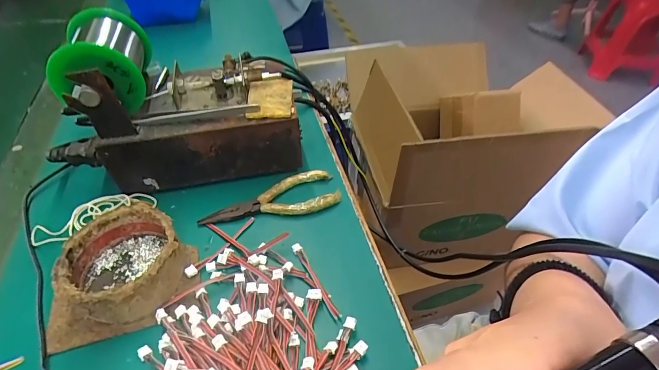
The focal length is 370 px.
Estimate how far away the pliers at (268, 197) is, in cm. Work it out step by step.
Opposite edges: (198, 224), (340, 193)
Physical span across the view ≈ 14.1 cm
Span in pixels = √((340 - 198)² + (224 - 193)²) = 145 px
Depth = focal length × physical span / span in pixels = 370 × 14.1 / 145 = 36.0 cm
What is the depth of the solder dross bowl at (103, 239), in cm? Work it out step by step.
Opposite edges: (54, 291), (171, 221)
Physical span across the view ≈ 10.6 cm
Span in pixels = √((171 - 54)² + (291 - 221)²) = 136 px
Depth = focal length × physical span / span in pixels = 370 × 10.6 / 136 = 28.8 cm
